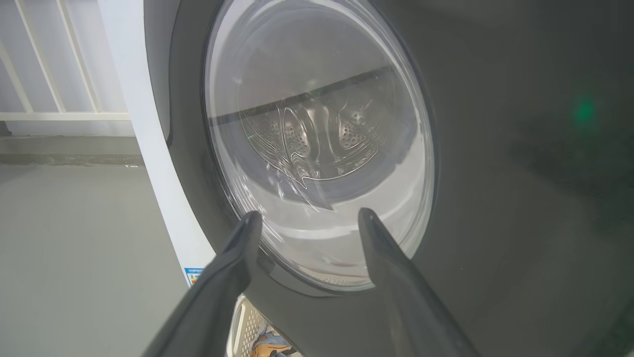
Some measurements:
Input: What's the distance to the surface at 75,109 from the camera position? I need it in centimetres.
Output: It's 111.6 cm away.
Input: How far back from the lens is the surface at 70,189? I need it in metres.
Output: It's 1.002 m away.
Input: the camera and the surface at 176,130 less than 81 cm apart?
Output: yes
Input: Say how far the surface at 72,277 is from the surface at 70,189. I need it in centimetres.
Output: Roughly 57.9 cm in a straight line.
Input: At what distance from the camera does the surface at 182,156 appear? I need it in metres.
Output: Around 0.375 m.
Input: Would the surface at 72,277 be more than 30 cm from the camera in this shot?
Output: yes
